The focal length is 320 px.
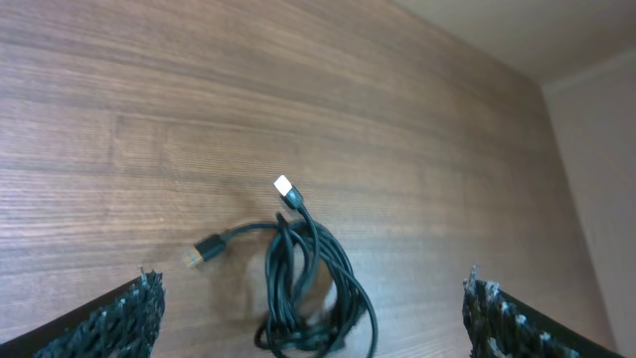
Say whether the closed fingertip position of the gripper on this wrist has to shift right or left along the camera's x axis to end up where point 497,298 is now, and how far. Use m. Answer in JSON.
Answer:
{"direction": "right", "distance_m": 0.046}

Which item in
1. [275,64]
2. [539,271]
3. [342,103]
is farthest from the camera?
[539,271]

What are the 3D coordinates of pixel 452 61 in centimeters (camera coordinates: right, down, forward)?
(25.2, -22.4, 60.4)

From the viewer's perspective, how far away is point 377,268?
1.205 feet

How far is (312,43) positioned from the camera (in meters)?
0.403

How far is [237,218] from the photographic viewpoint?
0.290m

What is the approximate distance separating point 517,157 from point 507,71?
229 millimetres

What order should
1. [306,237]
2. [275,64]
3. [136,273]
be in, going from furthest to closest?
[275,64] > [306,237] > [136,273]

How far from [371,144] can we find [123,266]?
0.298 metres

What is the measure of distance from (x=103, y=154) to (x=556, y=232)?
2.633 ft

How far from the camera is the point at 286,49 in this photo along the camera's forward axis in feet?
1.237

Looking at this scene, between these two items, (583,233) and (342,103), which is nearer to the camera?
(342,103)

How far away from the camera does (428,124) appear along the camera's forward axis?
0.502 m

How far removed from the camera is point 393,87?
47.5 centimetres

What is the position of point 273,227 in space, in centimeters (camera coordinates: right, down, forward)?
(-4.1, 4.3, 29.6)

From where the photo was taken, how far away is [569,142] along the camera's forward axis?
0.789 metres

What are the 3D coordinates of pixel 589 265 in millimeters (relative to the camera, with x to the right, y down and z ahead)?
(619, 194, 727)

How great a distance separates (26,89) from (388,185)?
0.358m

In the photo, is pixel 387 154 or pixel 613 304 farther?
pixel 613 304

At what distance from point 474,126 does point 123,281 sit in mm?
579

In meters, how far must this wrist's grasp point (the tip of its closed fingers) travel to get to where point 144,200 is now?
0.208

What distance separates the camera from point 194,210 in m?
0.271

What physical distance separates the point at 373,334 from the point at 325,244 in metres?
0.103

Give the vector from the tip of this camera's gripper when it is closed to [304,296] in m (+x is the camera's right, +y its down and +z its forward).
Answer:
(-0.012, 0.078, 0.212)

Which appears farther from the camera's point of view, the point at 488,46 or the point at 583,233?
the point at 583,233

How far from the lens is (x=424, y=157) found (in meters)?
0.474

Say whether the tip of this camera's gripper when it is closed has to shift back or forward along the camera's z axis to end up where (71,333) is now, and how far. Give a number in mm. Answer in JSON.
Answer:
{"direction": "back", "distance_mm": 35}
